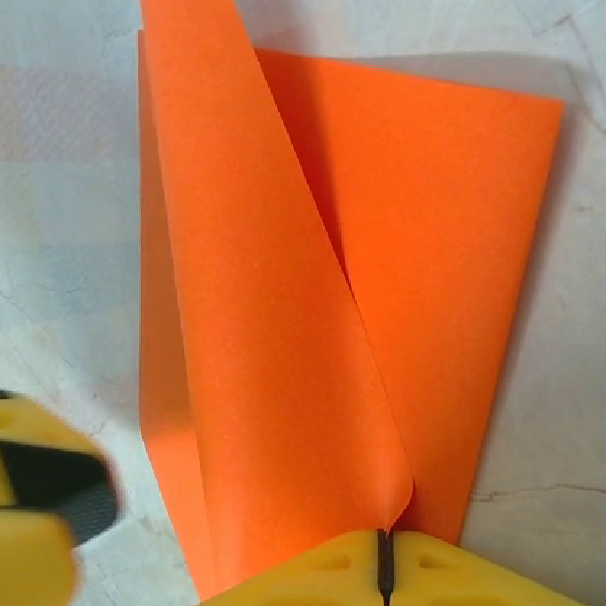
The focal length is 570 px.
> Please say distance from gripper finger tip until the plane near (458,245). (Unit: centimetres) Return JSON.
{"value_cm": 5.3}
